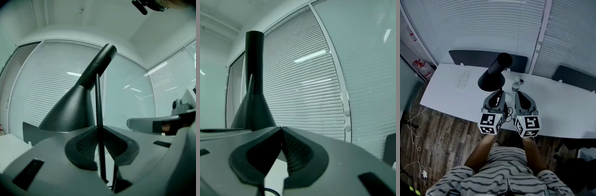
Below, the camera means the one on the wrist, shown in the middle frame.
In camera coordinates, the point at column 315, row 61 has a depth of 60.4 cm.
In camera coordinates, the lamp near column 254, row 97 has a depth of 17.1 cm.
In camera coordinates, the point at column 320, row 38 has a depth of 58.4 cm.
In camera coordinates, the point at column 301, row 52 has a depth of 66.3 cm.
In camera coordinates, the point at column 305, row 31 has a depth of 64.8 cm.
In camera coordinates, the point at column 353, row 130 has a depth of 46.7 cm.
